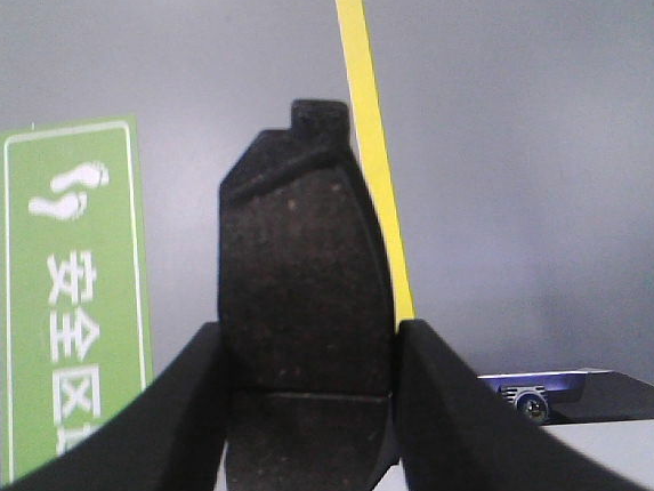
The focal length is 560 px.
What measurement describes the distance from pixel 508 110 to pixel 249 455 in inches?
42.89

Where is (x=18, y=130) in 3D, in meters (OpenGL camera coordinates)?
(-0.629, 0.235, -1.134)

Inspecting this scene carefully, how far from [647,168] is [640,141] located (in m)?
0.056

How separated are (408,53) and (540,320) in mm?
579

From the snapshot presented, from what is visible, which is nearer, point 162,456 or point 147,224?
point 162,456

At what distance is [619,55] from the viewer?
1.118m

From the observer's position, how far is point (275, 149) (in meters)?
0.129

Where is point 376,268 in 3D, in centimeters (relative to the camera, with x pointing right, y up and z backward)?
(1.1, -0.5, -12.8)

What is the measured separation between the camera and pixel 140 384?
1.021m

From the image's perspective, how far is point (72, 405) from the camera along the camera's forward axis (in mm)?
1024

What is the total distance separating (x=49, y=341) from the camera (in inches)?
41.13

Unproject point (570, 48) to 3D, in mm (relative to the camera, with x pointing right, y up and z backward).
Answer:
(484, 393, -1121)

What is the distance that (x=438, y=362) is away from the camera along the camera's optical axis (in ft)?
0.371

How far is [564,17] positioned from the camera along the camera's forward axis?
3.724 ft

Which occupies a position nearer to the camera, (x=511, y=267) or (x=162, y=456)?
(x=162, y=456)

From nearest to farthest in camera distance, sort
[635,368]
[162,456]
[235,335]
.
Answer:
[162,456] → [235,335] → [635,368]

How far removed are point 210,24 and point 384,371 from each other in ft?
3.839

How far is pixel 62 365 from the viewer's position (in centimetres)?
103.6

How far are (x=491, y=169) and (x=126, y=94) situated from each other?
0.752 meters

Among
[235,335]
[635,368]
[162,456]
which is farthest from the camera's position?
[635,368]

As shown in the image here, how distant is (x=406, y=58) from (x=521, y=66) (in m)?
0.226

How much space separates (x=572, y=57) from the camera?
1118mm

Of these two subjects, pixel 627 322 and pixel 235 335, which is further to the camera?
pixel 627 322
